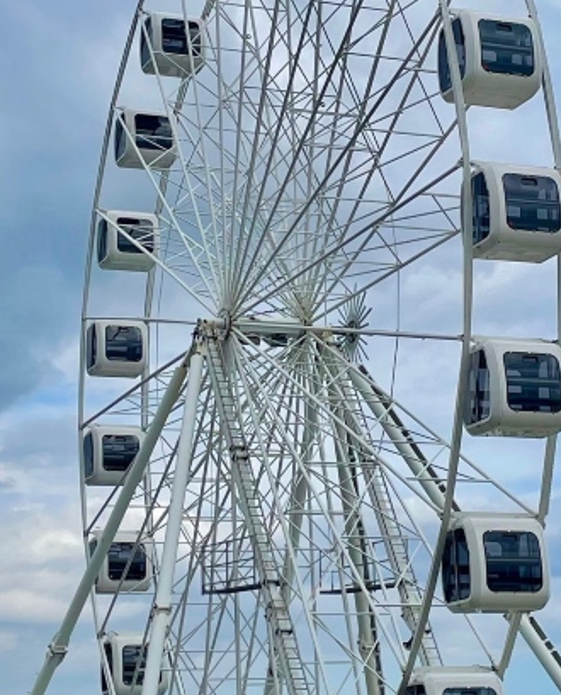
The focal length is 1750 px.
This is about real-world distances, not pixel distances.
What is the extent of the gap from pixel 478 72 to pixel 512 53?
0.90m

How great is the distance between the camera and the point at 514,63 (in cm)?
2390

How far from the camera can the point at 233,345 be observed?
28.2 metres

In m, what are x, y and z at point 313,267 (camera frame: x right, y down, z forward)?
(0.54, -1.29, 28.28)

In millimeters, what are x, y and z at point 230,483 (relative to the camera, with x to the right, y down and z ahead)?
(-781, 2118, 27325)

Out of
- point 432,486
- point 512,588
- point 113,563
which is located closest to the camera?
point 512,588

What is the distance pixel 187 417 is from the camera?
89.9 ft

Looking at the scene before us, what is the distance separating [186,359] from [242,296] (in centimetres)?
137

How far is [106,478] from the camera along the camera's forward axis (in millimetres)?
34233

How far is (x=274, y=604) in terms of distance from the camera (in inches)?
992

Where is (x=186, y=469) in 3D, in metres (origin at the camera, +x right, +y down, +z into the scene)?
(-1.45, 1.88, 27.00)

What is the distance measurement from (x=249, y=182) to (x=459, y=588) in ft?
25.6

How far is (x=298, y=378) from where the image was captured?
28837 millimetres

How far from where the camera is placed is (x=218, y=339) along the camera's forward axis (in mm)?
28465

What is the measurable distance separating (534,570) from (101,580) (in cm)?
1194

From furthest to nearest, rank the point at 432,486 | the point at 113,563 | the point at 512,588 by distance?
the point at 113,563 > the point at 432,486 > the point at 512,588

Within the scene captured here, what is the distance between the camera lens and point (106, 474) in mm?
34201

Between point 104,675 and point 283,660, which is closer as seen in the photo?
point 283,660

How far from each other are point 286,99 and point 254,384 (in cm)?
451

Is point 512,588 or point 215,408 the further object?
point 215,408

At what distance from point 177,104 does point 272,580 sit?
11.7 m

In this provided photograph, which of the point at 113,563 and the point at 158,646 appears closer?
the point at 158,646

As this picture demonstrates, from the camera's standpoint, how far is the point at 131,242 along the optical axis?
33034 millimetres
